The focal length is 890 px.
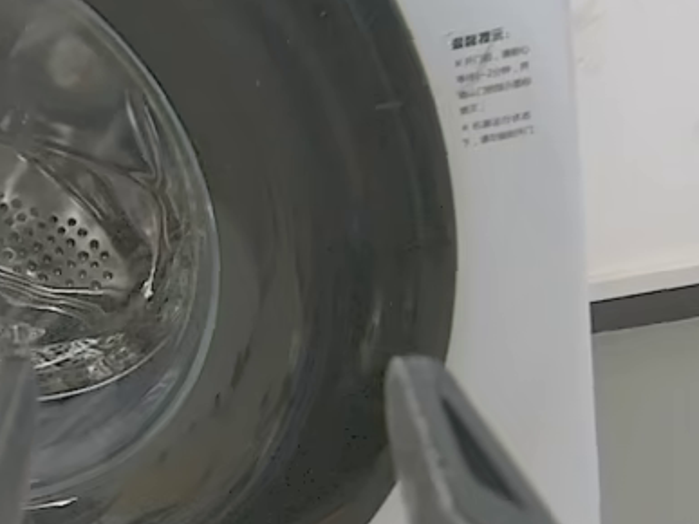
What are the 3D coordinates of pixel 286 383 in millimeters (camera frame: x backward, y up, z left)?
(-406, -55, 30)

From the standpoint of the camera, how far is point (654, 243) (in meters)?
1.094

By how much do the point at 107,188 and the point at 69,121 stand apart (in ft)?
0.129

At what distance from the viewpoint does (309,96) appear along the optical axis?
0.340 m

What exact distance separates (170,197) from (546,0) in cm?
18.1

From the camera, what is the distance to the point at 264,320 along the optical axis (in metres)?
0.398

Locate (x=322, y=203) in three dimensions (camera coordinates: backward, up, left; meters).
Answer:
(-0.363, 0.024, 0.012)

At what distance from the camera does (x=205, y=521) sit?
1.439 ft

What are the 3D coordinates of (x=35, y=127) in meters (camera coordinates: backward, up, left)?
(-0.424, 0.067, 0.154)

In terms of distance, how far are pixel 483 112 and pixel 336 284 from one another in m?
0.093

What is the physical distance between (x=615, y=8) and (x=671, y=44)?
71 millimetres

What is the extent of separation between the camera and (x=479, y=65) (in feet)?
1.252

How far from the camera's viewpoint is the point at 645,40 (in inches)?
38.95

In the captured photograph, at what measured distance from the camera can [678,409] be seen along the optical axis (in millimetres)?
990

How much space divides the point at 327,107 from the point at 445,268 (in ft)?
0.258

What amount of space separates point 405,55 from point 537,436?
221 millimetres

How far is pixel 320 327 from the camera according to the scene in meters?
0.388

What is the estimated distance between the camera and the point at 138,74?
376 mm
